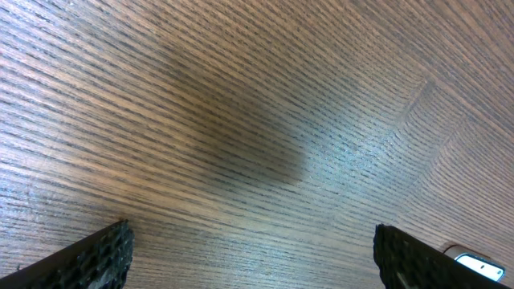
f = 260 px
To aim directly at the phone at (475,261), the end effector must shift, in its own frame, down.
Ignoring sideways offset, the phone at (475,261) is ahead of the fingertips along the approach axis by 53 mm.
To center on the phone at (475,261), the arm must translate right.
